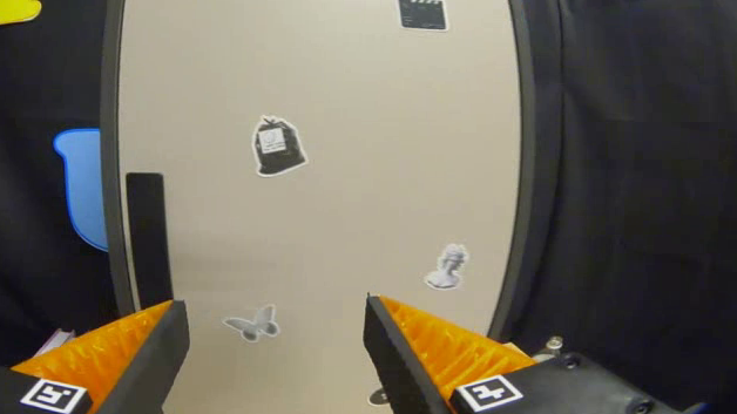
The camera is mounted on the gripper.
the shoe cabinet near <326, 96> compared to the point at <538, 294>, nearer - the shoe cabinet near <326, 96>
depth at the dark vertical handle near <147, 237> - 26 centimeters
distance between the point at <455, 300> and the dark vertical handle near <147, 237> - 28 centimeters
the point at <60, 293> / the shoe cabinet near <326, 96> distance - 79 centimeters
camera-to-point at <60, 293> distance - 63 centimeters
the point at <488, 400> z distance from camera - 8 centimeters
